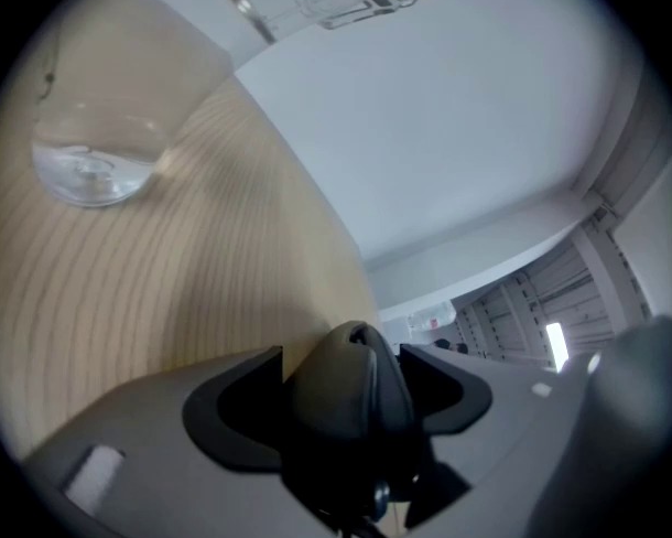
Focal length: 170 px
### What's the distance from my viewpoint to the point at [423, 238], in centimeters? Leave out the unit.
75.6

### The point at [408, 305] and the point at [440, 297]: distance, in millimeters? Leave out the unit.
190

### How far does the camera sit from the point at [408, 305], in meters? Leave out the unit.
0.881

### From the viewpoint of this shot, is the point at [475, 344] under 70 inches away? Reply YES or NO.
NO.

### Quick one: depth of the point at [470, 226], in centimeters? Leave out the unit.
72.4

